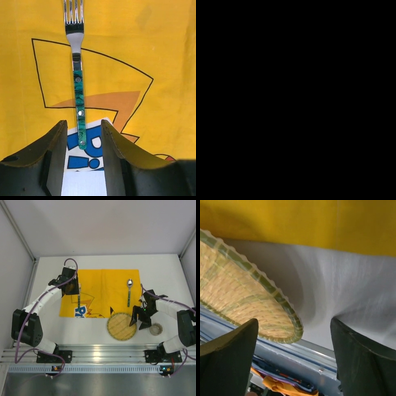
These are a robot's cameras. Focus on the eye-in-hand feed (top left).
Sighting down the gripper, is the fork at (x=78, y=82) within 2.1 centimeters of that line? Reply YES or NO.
NO
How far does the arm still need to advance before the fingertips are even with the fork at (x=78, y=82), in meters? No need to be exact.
~0.09 meters
